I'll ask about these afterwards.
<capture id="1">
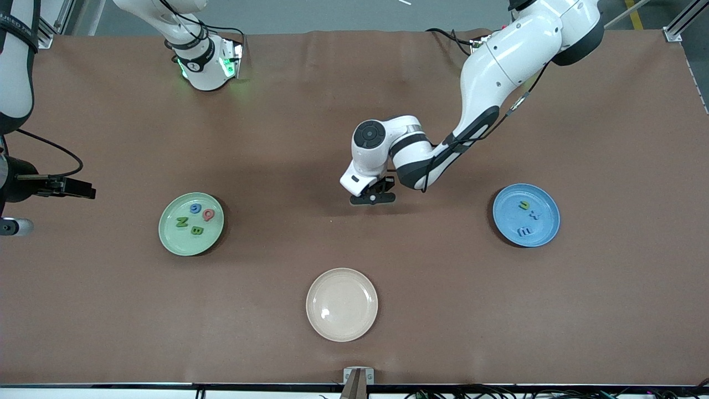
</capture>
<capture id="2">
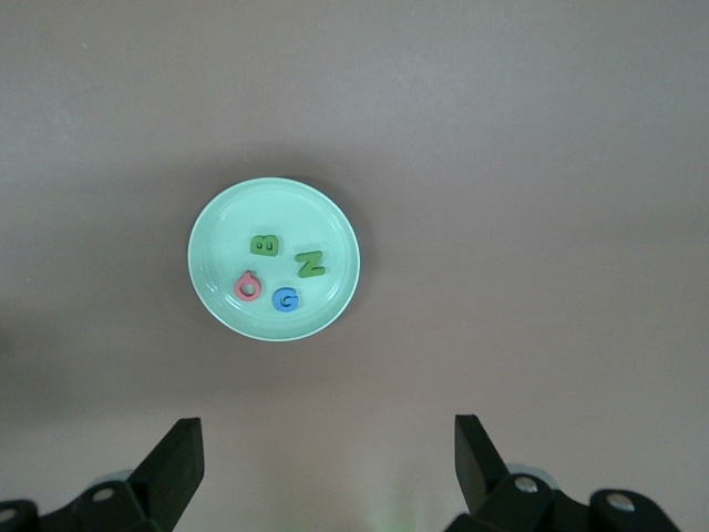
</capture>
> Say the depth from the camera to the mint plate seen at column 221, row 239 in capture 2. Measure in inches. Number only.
20
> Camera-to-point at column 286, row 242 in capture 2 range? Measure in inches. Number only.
20
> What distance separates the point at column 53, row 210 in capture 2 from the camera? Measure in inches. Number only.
19
